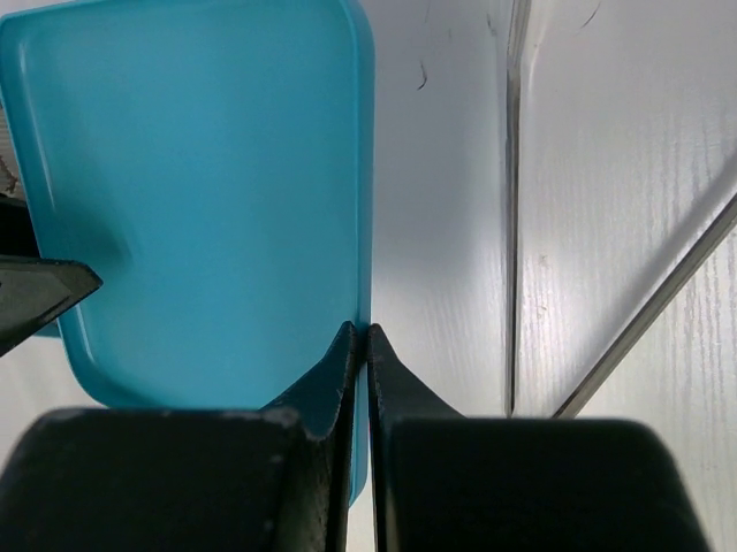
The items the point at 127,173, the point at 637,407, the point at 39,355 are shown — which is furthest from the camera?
the point at 39,355

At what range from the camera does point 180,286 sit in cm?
20.8

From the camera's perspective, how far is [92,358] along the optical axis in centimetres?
24.3

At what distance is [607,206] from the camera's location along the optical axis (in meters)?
0.227

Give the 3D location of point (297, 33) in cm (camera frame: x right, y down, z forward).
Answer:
(-2.6, -8.7, 16.0)

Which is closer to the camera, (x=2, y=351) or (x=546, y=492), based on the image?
(x=546, y=492)

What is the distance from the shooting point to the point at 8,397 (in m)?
0.550

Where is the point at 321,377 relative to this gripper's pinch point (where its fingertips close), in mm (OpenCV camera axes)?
(-7, 4, -54)

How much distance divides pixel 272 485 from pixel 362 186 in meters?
0.145

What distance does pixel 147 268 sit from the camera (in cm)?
21.1

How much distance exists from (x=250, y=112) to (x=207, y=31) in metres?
0.032

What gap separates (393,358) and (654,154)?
0.183 meters

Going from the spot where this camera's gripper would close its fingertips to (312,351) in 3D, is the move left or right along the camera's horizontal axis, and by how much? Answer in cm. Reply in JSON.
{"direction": "left", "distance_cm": 2.2}

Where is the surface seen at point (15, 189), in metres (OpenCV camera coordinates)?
(-0.300, -0.073, 0.377)

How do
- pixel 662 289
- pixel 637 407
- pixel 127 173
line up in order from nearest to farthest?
pixel 127 173 → pixel 662 289 → pixel 637 407

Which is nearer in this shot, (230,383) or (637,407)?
(230,383)

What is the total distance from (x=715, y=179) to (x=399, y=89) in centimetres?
16.2

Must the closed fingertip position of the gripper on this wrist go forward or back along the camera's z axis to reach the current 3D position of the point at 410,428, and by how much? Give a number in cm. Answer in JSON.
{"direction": "back", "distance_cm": 11.5}

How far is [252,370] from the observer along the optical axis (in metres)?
0.211

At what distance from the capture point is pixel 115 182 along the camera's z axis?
0.661 ft

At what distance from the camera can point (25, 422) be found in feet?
1.805

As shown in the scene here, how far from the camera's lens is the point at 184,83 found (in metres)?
0.176

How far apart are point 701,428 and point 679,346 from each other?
0.049 metres

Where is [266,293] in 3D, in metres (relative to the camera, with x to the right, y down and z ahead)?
(-0.045, 0.008, 0.197)

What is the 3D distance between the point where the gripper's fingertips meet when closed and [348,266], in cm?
4.0

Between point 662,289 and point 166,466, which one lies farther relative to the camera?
point 662,289
